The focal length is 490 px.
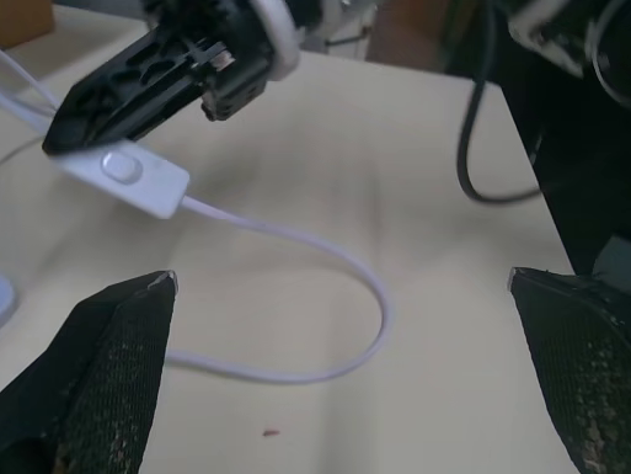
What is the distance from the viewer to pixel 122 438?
0.071m

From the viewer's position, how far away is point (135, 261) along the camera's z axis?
254mm

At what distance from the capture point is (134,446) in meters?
0.075

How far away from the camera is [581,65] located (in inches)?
9.66

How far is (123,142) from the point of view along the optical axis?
203mm

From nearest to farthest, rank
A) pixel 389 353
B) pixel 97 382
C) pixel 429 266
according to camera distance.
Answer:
1. pixel 97 382
2. pixel 389 353
3. pixel 429 266

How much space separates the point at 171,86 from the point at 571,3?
18.5 cm

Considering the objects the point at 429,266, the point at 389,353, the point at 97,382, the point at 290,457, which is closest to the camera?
the point at 97,382

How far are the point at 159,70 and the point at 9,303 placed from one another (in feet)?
0.410

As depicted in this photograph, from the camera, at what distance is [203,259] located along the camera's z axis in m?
0.262

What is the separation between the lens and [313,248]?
0.933 ft

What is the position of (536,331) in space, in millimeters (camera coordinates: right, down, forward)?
(42, 18, 93)

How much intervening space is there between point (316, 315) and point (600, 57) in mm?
183

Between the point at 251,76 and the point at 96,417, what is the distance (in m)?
0.175

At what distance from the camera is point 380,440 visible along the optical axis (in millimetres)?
195

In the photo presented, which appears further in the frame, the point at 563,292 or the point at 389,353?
the point at 389,353

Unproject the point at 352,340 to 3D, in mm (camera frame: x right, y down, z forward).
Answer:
(18, 50, 233)

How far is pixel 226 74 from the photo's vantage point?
0.680ft

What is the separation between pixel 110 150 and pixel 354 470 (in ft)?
0.531

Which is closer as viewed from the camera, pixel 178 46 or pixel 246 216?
pixel 178 46

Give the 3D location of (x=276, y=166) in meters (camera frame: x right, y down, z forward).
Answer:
(-0.029, -0.051, 0.353)

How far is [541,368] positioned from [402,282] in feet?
0.594

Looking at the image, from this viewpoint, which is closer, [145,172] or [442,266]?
[145,172]
